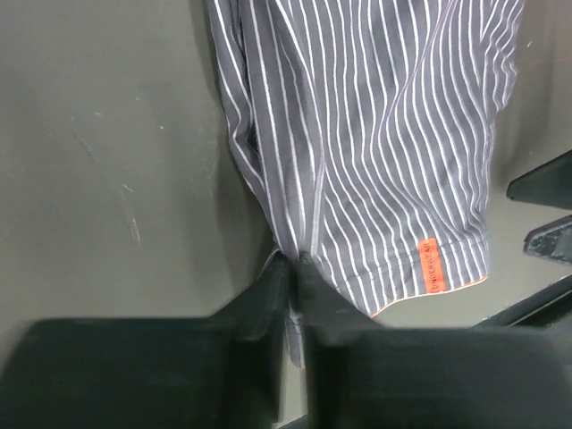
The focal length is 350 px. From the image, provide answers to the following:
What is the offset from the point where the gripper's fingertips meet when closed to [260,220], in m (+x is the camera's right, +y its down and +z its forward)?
(-0.015, -0.017, 0.015)

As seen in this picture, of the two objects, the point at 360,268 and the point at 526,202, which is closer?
the point at 360,268

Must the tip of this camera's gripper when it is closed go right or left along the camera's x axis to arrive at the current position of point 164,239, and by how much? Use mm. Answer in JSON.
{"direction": "left", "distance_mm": 54}

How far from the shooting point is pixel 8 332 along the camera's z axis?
0.128m

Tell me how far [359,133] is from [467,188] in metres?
0.080

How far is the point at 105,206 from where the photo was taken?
5.26 inches

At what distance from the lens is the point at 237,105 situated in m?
0.141

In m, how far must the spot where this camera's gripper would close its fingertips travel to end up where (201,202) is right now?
0.046

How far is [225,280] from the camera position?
0.534 feet

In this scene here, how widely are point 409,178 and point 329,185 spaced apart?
5.0cm

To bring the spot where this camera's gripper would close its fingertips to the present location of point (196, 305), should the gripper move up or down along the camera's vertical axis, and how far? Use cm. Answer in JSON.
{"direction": "down", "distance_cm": 2.2}

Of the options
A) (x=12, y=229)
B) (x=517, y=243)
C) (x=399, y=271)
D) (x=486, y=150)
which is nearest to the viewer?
(x=12, y=229)

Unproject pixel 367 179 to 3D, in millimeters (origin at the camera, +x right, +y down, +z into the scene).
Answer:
(39, -18, 178)

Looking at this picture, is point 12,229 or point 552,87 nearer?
point 12,229

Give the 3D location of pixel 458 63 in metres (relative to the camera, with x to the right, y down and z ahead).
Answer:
(0.092, -0.083, 0.190)

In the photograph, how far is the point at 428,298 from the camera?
232mm

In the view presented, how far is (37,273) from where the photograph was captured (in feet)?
0.420

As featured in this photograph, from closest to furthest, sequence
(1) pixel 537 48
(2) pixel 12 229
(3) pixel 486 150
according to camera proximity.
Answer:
(2) pixel 12 229
(3) pixel 486 150
(1) pixel 537 48

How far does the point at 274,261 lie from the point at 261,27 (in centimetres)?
8.8

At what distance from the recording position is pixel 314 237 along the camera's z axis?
143 millimetres

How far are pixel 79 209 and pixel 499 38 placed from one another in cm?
23.2

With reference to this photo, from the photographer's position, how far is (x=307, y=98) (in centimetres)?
13.5

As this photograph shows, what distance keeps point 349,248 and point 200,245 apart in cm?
7.1

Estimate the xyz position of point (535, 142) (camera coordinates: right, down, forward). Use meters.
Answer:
(0.176, -0.052, 0.248)

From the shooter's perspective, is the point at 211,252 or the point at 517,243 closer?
the point at 211,252

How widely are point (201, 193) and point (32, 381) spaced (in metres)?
0.122

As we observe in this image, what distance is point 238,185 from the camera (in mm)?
156
